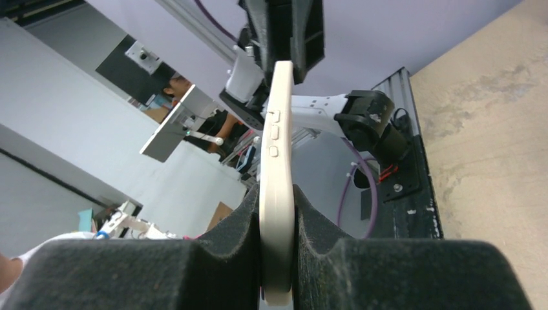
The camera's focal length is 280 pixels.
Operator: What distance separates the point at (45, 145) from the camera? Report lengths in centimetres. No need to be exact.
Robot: It's roughly 218 cm from the lens.
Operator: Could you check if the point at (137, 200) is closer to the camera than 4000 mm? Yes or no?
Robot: Yes.
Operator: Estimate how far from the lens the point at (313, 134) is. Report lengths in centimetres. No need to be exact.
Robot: 86 cm or so.
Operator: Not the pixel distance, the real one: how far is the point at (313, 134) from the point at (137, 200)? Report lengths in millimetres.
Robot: It's about 2079 mm.
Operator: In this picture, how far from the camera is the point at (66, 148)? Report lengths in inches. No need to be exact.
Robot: Roughly 89 in from the viewpoint.
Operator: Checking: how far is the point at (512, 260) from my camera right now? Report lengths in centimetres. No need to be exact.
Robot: Roughly 30 cm.
